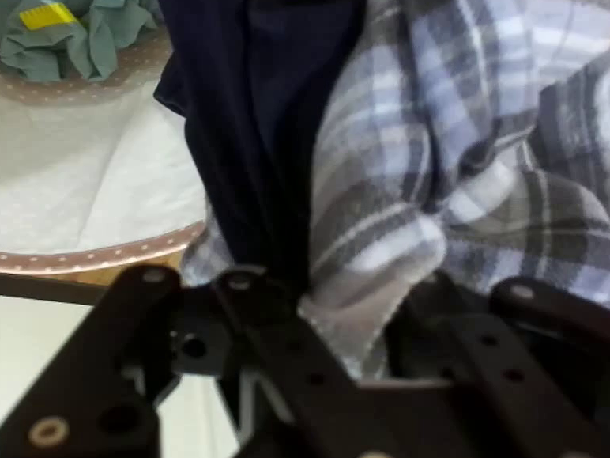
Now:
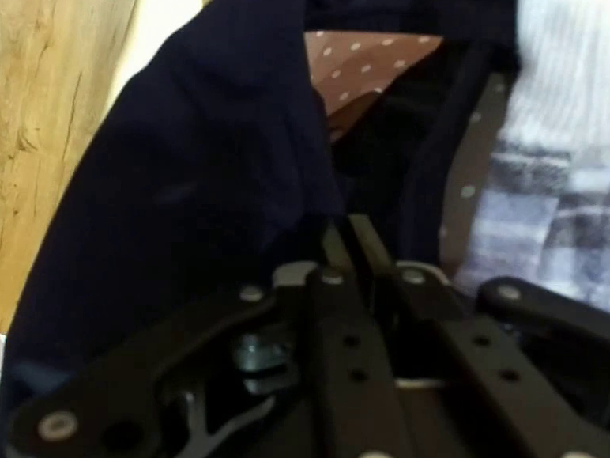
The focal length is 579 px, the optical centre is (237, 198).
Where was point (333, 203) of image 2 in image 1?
moved
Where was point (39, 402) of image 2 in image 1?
on the gripper
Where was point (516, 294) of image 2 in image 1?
on the gripper
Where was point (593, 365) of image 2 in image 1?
on the gripper
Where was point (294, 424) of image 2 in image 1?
on the gripper
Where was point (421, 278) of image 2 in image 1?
on the gripper
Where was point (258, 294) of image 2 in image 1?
on the gripper
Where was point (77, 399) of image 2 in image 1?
on the gripper
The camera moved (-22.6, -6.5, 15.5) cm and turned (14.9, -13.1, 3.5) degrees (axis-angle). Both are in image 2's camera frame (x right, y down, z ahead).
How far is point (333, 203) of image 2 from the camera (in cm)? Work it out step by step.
Match in image 1: it moved, so can't triangulate
Depth by eye ≈ 15.8 cm
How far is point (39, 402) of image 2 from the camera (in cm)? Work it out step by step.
Match in image 1: it moves with the camera, so can't triangulate
Depth by eye ≈ 9.0 cm
